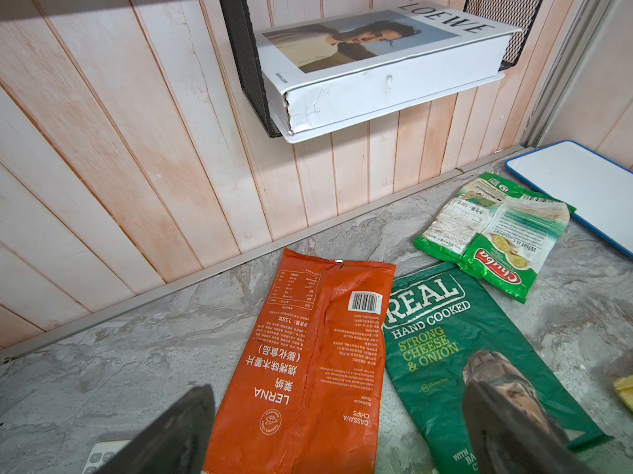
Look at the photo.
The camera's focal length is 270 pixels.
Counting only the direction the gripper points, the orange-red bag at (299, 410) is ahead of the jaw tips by 137 mm.
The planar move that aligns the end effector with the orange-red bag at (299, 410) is 48 mm to the left and 226 mm down.
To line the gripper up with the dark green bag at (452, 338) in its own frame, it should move 154 mm to the right and 184 mm down.
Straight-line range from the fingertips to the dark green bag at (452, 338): 315 mm.
